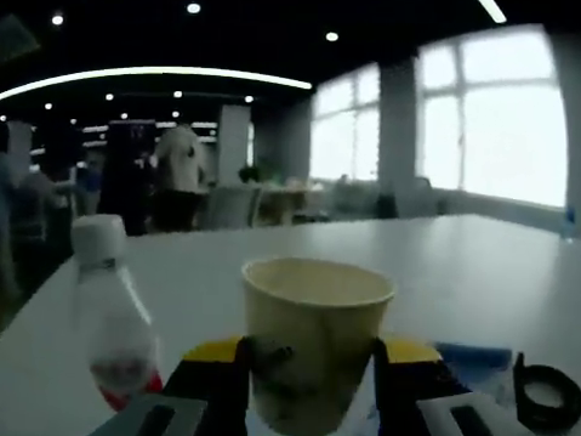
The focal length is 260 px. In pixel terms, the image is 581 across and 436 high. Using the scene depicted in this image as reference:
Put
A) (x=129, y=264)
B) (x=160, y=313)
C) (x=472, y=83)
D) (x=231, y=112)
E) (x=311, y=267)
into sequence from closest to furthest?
1. (x=311, y=267)
2. (x=160, y=313)
3. (x=129, y=264)
4. (x=472, y=83)
5. (x=231, y=112)

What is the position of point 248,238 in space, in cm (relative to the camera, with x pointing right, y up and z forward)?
(-13.4, -6.4, 80.4)

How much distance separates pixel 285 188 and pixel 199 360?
3195 mm

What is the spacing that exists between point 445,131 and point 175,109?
5.305 metres

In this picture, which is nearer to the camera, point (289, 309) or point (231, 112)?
point (289, 309)

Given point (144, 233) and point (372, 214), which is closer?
point (144, 233)

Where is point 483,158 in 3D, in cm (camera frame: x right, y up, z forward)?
(181.8, 59.7, 190.0)

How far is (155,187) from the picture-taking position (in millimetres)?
2250

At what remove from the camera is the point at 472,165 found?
201.7 centimetres

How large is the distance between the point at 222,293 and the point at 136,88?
5.120 m

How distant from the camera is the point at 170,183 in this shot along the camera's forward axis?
2233 millimetres

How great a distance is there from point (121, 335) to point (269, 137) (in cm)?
621.5

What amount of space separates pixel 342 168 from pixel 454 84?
2120mm

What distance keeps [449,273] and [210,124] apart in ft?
19.641

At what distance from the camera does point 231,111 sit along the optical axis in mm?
5287

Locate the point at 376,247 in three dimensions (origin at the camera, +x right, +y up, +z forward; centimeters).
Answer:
(25.6, -8.6, 73.2)

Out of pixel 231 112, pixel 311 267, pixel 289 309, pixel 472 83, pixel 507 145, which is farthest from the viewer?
pixel 231 112

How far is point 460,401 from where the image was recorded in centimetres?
4.8

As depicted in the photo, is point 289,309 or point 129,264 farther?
point 129,264

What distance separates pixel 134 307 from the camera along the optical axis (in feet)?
0.362

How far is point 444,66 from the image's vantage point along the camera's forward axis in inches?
82.85

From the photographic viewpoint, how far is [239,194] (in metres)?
1.565

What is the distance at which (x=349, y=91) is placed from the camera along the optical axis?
11.740 feet
